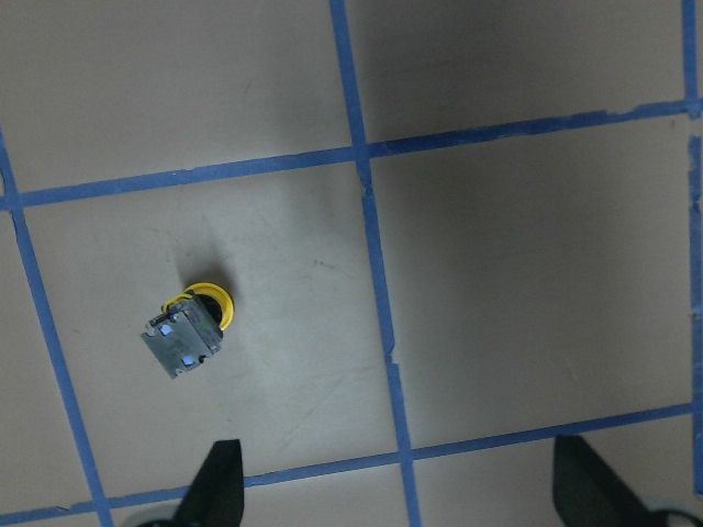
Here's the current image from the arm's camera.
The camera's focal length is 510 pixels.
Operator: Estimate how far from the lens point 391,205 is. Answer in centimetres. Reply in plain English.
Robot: It's about 36.4 cm away.
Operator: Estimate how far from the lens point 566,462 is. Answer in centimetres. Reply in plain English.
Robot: It's about 13.6 cm away.
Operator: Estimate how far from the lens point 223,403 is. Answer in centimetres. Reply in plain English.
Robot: It's about 38.7 cm away.
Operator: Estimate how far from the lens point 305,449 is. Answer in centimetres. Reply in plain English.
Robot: It's about 40.0 cm away.
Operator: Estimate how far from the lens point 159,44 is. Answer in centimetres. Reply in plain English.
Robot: It's about 33.2 cm away.
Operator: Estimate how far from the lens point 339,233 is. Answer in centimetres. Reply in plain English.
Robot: It's about 36.6 cm away.
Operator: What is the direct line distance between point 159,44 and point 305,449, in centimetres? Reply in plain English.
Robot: They're about 31.1 cm apart.
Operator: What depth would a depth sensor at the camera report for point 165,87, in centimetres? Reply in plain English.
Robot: I'd say 33.7 cm.
